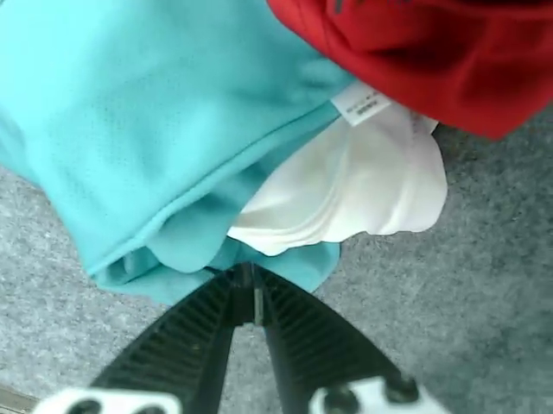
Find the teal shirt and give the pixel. (x=130, y=112)
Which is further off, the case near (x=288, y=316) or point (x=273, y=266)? not visible
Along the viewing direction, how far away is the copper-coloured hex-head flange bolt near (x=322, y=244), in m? not in the image
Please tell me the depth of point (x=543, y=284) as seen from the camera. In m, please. 0.220
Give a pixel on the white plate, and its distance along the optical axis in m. not in the image
